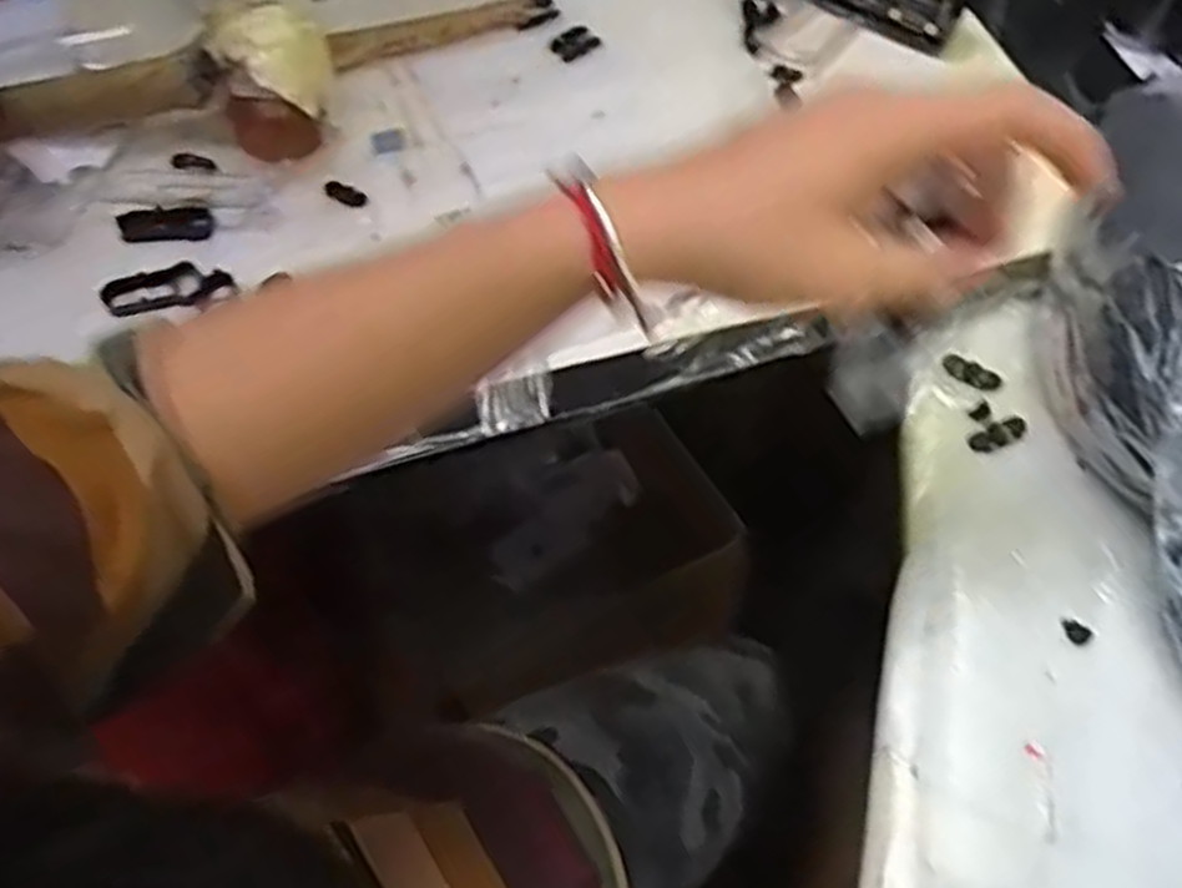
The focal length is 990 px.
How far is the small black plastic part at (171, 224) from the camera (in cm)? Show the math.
Edges: (117, 226), (215, 222)
True span ≈ 5.3 cm
Span in the image = √((215 - 117)² + (226 - 222)²) = 98 px
Distance from the camera = focal length · true span / span in the image = 990 · 5.3 / 98 = 53.5 cm
